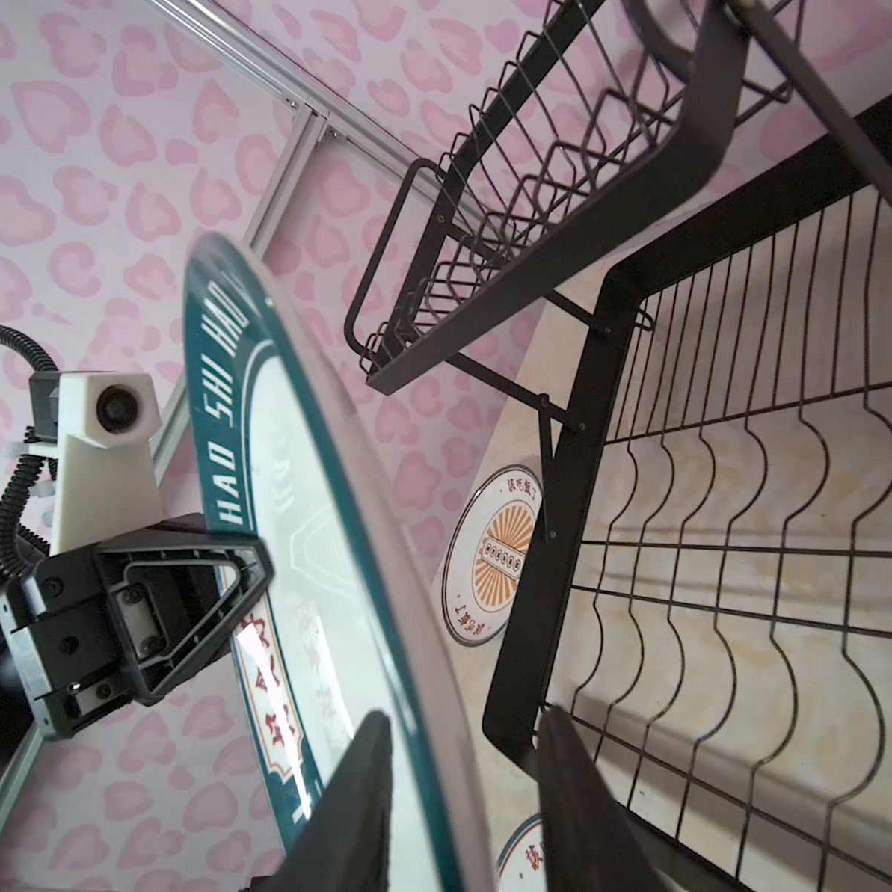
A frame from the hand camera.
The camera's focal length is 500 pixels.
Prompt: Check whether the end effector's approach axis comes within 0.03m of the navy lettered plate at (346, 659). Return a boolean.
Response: False

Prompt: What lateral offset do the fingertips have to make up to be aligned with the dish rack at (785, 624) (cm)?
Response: Right by 18.9cm

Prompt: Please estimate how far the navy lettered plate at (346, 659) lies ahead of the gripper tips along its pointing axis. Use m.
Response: 0.059m

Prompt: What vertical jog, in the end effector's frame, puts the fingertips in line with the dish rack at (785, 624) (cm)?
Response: Down by 12.6cm

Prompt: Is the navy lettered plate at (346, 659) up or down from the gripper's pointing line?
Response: Down

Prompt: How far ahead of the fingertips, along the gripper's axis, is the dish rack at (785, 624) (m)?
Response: 0.158m

